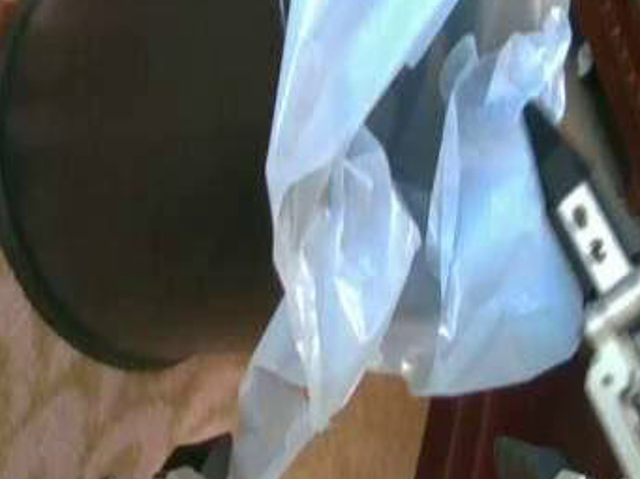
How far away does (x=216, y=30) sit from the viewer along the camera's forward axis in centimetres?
23.8

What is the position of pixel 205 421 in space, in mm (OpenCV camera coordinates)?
(-89, 106, 473)

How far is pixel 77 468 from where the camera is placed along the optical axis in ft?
1.308

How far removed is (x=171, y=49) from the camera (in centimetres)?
25.7

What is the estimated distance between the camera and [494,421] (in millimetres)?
652

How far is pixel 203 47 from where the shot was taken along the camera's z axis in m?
0.245

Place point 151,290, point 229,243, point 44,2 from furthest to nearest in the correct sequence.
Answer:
1. point 44,2
2. point 151,290
3. point 229,243

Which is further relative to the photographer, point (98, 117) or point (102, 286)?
point (102, 286)

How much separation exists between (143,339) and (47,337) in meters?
0.068

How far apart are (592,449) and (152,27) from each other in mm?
555

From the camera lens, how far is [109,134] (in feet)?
0.969

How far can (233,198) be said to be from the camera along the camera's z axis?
0.256m

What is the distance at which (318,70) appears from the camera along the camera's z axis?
0.645ft

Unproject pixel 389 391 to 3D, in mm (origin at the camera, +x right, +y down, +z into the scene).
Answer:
(74, 122, 647)

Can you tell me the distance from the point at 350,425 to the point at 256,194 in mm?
384

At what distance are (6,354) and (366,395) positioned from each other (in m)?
0.352

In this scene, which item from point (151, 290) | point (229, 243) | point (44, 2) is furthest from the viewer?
point (44, 2)

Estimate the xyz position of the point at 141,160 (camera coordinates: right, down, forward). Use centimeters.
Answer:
(-8.2, -2.7, 28.4)

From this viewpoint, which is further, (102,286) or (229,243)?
(102,286)

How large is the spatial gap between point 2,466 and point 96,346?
75mm

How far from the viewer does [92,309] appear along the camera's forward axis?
0.369 m

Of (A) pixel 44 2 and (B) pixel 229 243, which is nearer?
(B) pixel 229 243

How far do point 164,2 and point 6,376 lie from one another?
0.714 ft
